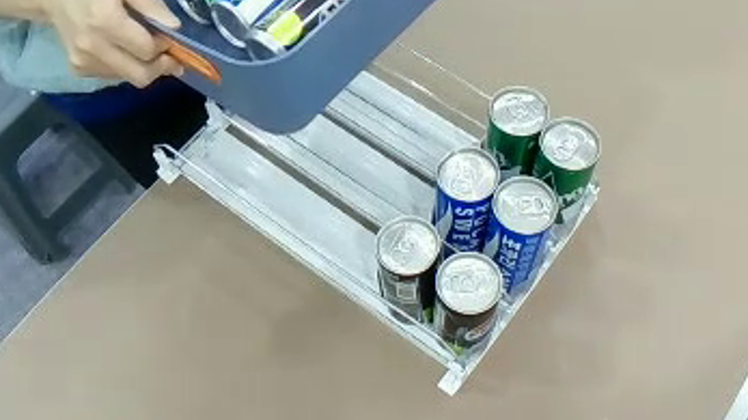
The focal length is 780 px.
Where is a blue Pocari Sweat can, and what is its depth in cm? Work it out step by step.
Pixel: (466, 184)
Endpoints: (437, 198), (491, 202)
Size in pixels = sqrt((491 - 437)**2 + (202 - 198)**2) = 54 px
True size ~ 4.3 cm
Distance = focal length * true size / size in pixels = 780 * 4.3 / 54 = 62.1 cm
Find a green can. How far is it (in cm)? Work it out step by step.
Pixel: (518, 113)
Endpoints: (489, 128), (540, 133)
Size in pixels = sqrt((540 - 489)**2 + (133 - 128)**2) = 51 px
True size ~ 4.3 cm
Distance = focal length * true size / size in pixels = 780 * 4.3 / 51 = 65.8 cm
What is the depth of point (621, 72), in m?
0.834
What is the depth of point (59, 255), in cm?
174.5
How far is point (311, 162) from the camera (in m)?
0.789
